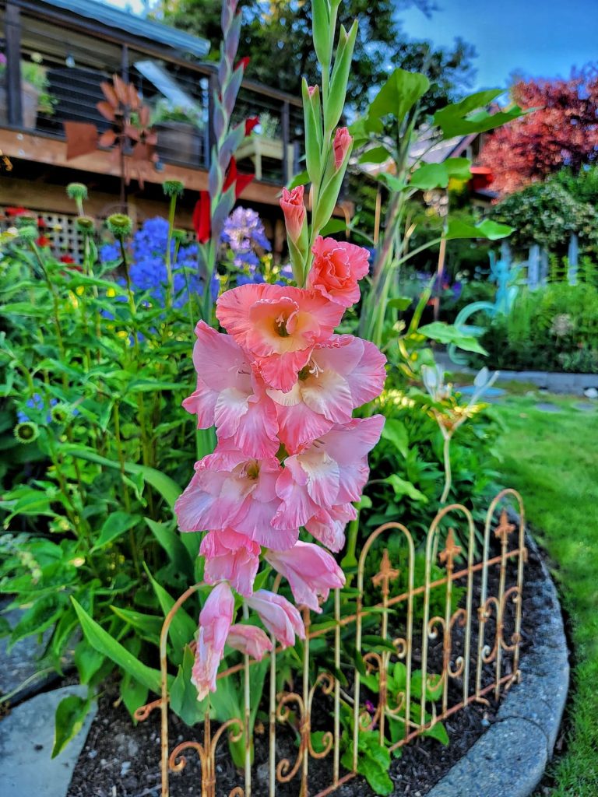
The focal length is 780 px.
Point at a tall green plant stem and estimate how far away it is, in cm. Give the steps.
Pixel: (137, 357)
Endpoints: (121, 235), (152, 515)
Apparent span = sqrt((152 - 121)^2 + (515 - 235)^2) = 282 px
Real span ≈ 42.0 cm
Depth = focal length * real span / apparent span = 780 * 42.0 / 282 = 116.2 cm
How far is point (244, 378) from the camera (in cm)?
79.4
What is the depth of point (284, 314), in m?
0.77
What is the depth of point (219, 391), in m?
0.79
